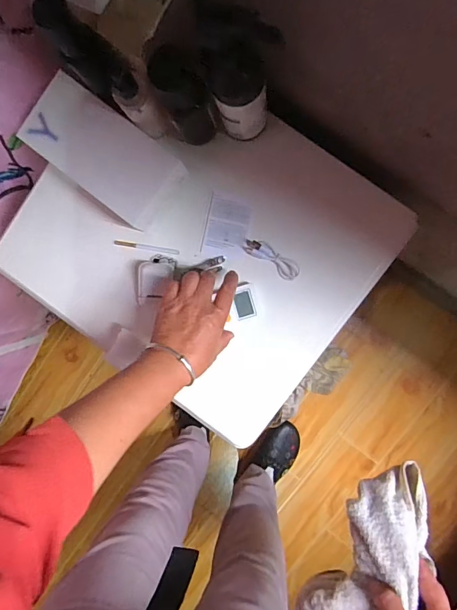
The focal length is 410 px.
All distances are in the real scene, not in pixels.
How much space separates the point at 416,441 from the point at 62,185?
3.119 ft

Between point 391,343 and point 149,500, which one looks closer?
point 149,500

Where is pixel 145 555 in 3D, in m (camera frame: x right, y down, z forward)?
(-0.114, 0.346, 0.561)

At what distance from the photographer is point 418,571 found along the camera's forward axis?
413 mm

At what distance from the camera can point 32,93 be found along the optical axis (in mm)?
497

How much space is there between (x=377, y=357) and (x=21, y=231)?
0.812m

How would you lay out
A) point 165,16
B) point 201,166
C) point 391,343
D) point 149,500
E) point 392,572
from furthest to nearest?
point 391,343, point 149,500, point 201,166, point 392,572, point 165,16

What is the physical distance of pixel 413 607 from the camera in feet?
1.294

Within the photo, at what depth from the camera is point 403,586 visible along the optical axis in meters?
0.402

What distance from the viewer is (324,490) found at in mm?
1033

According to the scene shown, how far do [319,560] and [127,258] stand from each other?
916mm

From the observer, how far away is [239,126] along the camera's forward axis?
1.481 feet

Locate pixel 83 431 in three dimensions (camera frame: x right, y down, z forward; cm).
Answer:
(-12.2, 10.6, 34.0)

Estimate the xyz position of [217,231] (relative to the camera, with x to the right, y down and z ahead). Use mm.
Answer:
(-14, -95, 524)

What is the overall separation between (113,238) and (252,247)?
0.186 metres

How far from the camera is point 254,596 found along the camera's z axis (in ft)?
1.909

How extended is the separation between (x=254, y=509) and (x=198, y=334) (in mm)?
563

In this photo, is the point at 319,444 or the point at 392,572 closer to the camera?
the point at 392,572

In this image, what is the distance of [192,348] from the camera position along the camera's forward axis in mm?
423

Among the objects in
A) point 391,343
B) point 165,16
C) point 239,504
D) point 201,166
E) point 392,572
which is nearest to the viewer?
point 165,16

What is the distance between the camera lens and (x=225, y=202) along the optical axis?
515 mm

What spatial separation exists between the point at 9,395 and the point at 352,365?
0.855 metres

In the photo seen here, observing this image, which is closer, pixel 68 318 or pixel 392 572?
pixel 392 572
